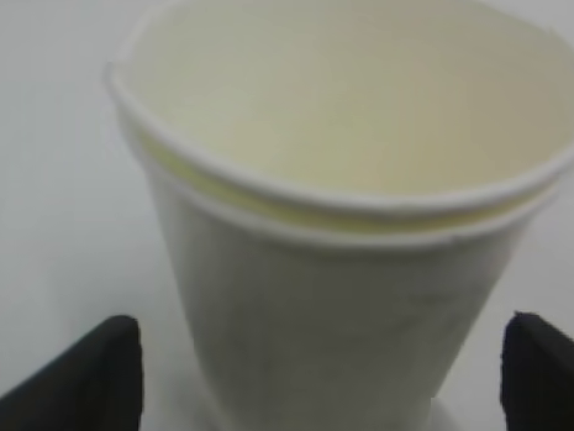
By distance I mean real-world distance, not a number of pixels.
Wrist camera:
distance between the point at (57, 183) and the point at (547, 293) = 0.16m
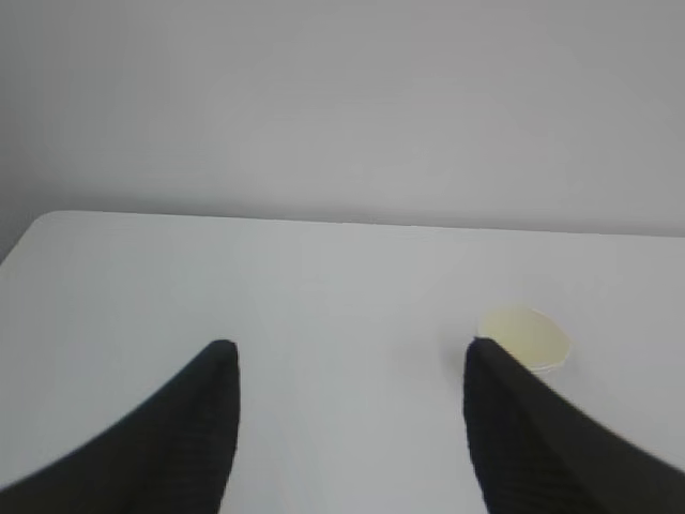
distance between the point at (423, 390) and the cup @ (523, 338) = 0.11m
